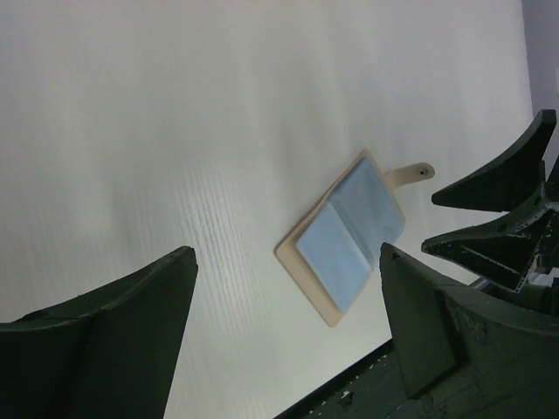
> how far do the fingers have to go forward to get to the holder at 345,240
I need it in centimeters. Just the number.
11.2
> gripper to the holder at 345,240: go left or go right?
right
